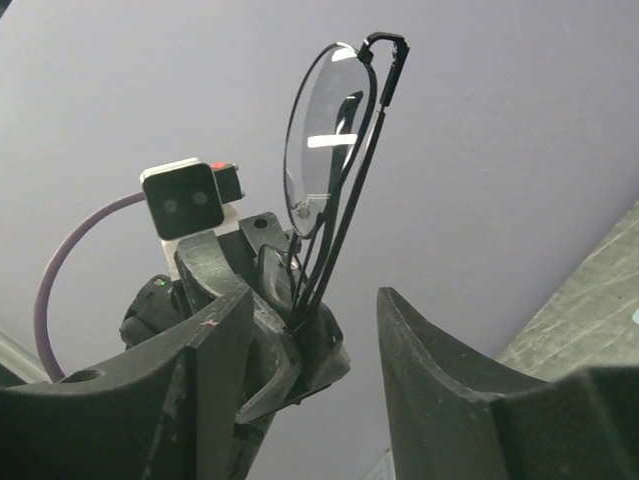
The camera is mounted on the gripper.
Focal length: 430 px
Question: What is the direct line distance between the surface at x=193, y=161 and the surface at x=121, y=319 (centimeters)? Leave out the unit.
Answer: 47.6

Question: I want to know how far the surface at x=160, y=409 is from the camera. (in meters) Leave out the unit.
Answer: 0.069

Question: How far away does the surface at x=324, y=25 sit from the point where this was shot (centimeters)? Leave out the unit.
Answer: 59.2

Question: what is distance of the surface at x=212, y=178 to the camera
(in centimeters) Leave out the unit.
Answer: 26.7

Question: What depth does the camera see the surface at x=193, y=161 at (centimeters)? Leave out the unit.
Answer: 27.2

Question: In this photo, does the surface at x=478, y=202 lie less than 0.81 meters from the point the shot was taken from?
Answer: Yes.

